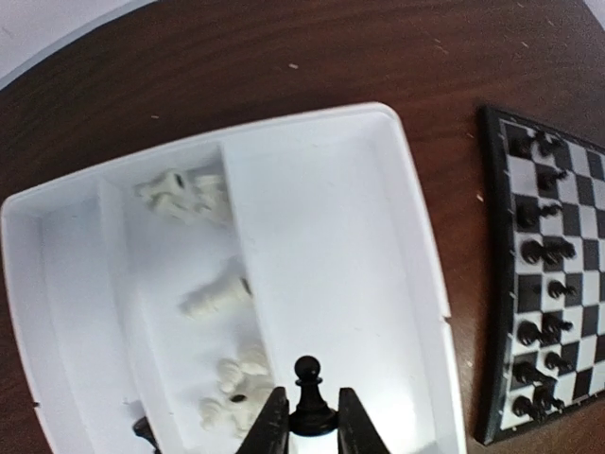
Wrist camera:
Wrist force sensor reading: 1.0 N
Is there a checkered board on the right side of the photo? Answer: Yes, a checkered board is on the right side.
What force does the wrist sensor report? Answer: 1.0 N
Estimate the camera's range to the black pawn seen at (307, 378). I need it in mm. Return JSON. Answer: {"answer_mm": 88}
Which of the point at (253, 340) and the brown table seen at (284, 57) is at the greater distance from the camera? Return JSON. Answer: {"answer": "brown table seen at (284, 57)"}
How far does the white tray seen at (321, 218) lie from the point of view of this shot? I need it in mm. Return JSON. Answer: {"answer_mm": 206}
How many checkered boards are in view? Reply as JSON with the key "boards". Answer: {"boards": 1}
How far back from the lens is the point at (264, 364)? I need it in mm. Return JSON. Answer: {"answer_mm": 189}
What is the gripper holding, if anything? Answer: The gripper is holding a black chess piece.
